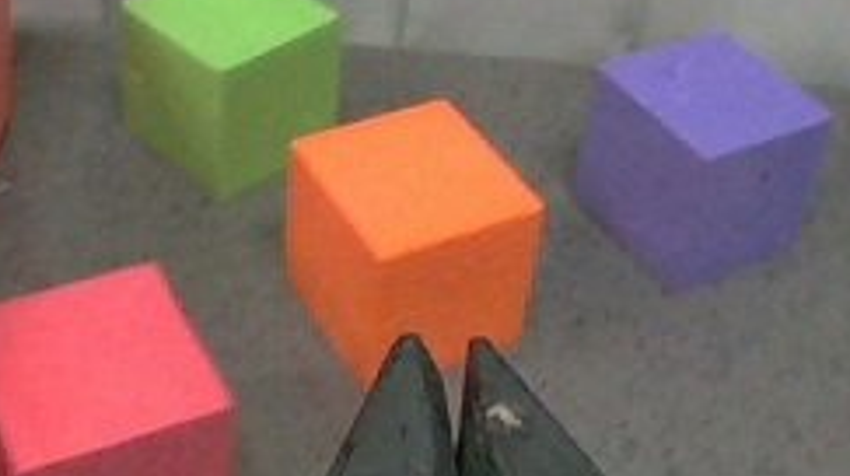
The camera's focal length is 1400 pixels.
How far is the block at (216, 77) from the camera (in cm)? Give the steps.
Real size ~ 8.3 cm
Endpoints: (124, 77), (337, 77)
Size in the image = 337 - 124 = 213 px
Depth = focal length * real size / size in the image = 1400 * 8.3 / 213 = 54.6 cm
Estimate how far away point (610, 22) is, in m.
0.604
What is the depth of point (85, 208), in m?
0.525
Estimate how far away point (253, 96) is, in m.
0.514
